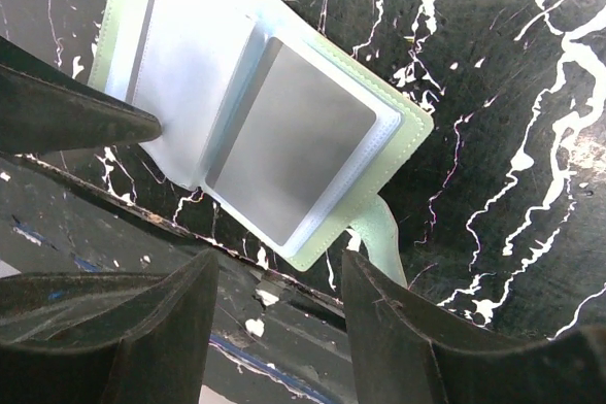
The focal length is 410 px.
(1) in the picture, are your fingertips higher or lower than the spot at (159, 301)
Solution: higher
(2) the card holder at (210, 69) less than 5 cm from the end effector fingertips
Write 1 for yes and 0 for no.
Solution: 0
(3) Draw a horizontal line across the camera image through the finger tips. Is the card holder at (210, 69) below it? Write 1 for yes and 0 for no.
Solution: 0
